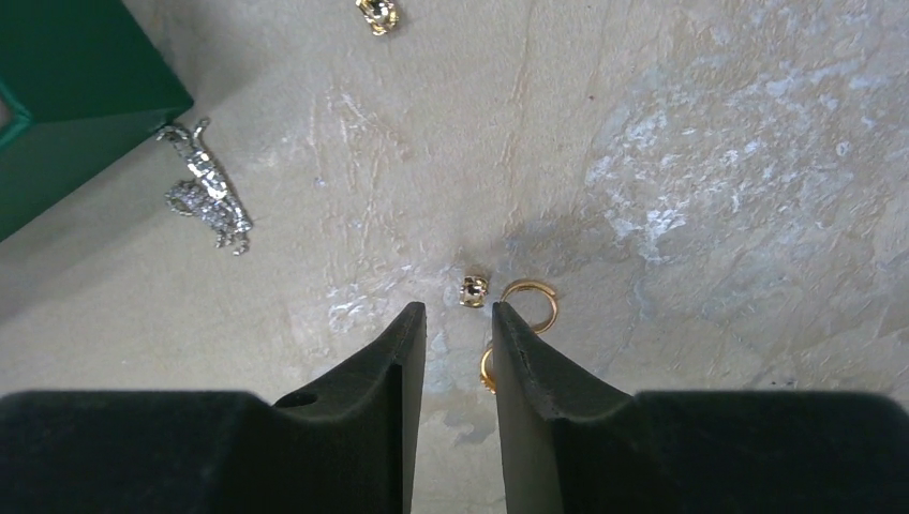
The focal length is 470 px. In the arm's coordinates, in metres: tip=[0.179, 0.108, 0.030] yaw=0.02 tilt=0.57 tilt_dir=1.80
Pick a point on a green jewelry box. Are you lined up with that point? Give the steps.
Green jewelry box: pixel (92, 91)
Where the gripper would land: (467, 284)
Gap right in the picture ≈ -0.097 m
Gap up in the picture ≈ 0.067 m
Picture right, in the arm's axes = (cos(yaw), sin(yaw)) = (cos(0.02), sin(0.02)) = (1.000, 0.020)
Picture up, in the arm's axes = (-sin(yaw), cos(yaw)) = (-0.020, 1.000)
Move = gap right · picture right + gap up · picture up = -0.097 · (1.000, 0.020) + 0.067 · (-0.020, 1.000) = (-0.098, 0.065) m
Goal = tip + move = (0.179, 0.108) + (-0.098, 0.065) = (0.081, 0.173) m
Length of the move = √((-0.098)² + 0.065²) = 0.118 m
Lined up (within 0.02 m)? 0.118 ≥ 0.02, so no
